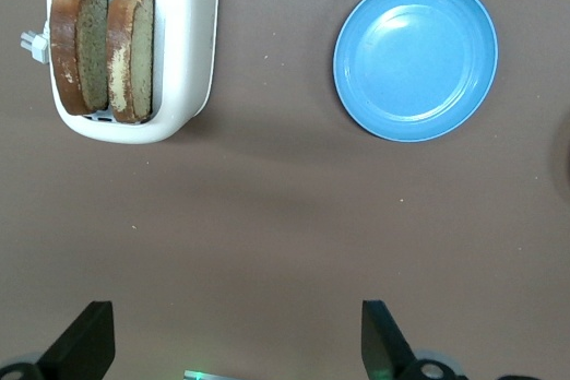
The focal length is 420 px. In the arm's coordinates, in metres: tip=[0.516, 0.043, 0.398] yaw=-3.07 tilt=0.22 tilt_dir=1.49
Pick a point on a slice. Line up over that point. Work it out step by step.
Slice: pixel (79, 6)
Where the gripper would land: (267, 104)
Gap right in the picture ≈ -0.132 m
Gap up in the picture ≈ 0.119 m
Picture right, in the arm's axes = (cos(yaw), sin(yaw)) = (cos(-3.07), sin(-3.07)) = (-0.997, -0.072)
Picture up, in the arm's axes = (-sin(yaw), cos(yaw)) = (0.072, -0.997)
Move = gap right * picture right + gap up * picture up = -0.132 * (-0.997, -0.072) + 0.119 * (0.072, -0.997) = (0.140, -0.109) m
New position = tip + move = (0.516, 0.043) + (0.140, -0.109) = (0.656, -0.066) m
Distance to move = sqrt(0.140^2 + (-0.109)^2) = 0.177 m
Lined up already (within 0.02 m)? 0.177 >= 0.02, so no
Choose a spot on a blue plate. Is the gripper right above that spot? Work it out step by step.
Blue plate: pixel (416, 51)
Where the gripper would land: (267, 104)
Gap right in the picture ≈ 0.184 m
Gap up in the picture ≈ 0.064 m
Picture right, in the arm's axes = (cos(yaw), sin(yaw)) = (cos(-3.07), sin(-3.07)) = (-0.997, -0.072)
Picture up, in the arm's axes = (-sin(yaw), cos(yaw)) = (0.072, -0.997)
Move = gap right * picture right + gap up * picture up = 0.184 * (-0.997, -0.072) + 0.064 * (0.072, -0.997) = (-0.179, -0.077) m
New position = tip + move = (0.516, 0.043) + (-0.179, -0.077) = (0.337, -0.034) m
Distance to move = sqrt((-0.179)^2 + (-0.077)^2) = 0.195 m
Lined up (within 0.02 m)? 0.195 >= 0.02, so no
